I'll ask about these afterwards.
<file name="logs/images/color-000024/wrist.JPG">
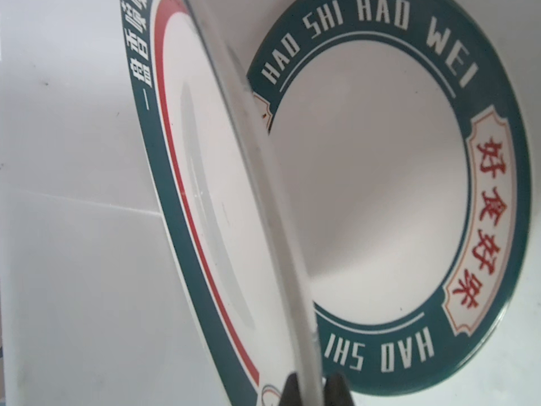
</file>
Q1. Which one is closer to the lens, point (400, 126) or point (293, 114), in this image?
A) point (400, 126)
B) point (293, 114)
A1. A)

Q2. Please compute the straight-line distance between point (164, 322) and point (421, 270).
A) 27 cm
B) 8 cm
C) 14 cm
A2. C)

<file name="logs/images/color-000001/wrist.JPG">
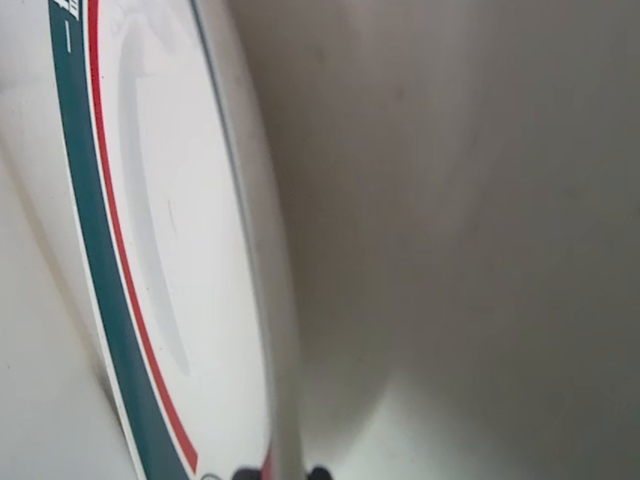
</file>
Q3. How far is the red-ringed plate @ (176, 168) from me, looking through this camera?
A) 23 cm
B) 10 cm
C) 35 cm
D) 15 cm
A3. D)

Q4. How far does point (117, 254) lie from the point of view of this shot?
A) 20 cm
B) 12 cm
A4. A)

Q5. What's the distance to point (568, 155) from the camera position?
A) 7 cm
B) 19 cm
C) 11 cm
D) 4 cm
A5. A)

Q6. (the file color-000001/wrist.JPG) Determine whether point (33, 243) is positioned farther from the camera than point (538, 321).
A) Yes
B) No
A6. A)

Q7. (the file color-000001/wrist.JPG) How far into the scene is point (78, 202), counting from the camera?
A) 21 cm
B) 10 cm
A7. A)

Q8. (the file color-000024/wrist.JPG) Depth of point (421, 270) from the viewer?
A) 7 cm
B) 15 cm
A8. B)

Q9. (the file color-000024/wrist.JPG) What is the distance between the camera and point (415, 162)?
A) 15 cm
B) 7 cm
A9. A)

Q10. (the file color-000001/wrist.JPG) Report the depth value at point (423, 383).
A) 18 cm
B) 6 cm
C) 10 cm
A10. C)

